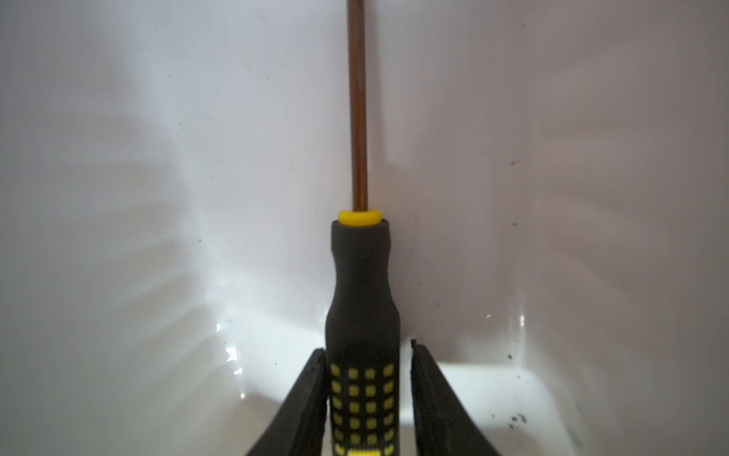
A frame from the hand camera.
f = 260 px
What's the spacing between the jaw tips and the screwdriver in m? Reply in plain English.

0.029 m from the fingertips.

